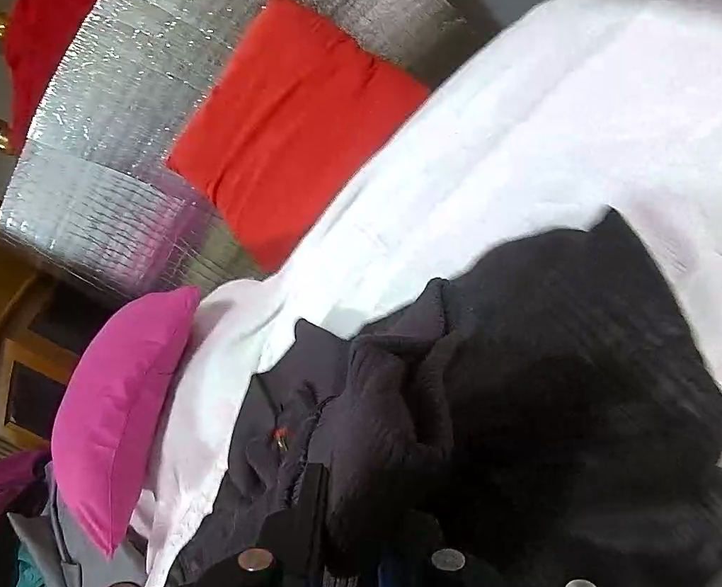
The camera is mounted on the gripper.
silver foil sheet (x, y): [168, 96]
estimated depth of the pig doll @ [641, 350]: no pig doll in this image
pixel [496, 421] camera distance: 15.6 cm
